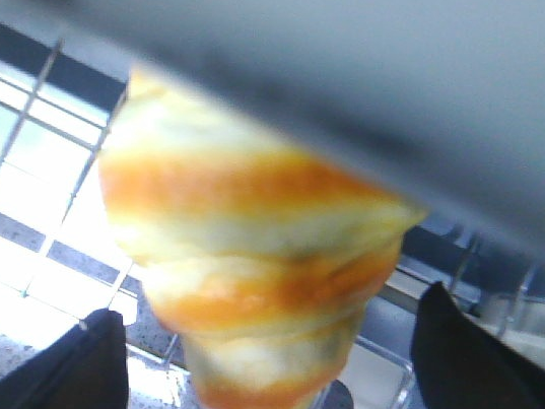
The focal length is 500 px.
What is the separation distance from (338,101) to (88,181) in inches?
4.16

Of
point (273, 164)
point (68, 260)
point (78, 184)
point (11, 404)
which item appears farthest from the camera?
point (68, 260)

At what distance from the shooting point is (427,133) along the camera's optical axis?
0.116 m

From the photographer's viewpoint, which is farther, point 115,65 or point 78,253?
point 78,253

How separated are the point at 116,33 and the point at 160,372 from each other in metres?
0.140

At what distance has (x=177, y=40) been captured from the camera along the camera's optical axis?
115 millimetres

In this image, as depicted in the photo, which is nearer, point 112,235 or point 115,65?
point 112,235

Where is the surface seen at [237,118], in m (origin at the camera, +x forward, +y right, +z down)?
(0.103, -0.007, -0.018)

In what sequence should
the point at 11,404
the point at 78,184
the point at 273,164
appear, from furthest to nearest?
1. the point at 78,184
2. the point at 273,164
3. the point at 11,404

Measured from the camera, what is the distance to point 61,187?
0.179 metres

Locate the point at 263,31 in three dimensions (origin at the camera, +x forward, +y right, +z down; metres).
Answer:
(0.110, -0.002, -0.038)

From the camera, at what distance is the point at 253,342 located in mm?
113

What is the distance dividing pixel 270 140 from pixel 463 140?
4.6cm

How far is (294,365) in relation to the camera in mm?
117

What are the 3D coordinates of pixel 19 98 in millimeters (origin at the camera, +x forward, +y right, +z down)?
(178, -91, -38)

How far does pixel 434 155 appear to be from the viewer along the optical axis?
12.0 cm

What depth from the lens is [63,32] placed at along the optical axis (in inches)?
7.19

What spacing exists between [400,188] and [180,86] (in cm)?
5.3

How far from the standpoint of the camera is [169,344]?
21.6cm

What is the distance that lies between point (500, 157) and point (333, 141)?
0.041 m

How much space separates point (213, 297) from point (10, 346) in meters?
0.146

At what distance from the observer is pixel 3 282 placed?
0.210 metres

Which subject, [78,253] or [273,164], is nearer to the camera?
[273,164]
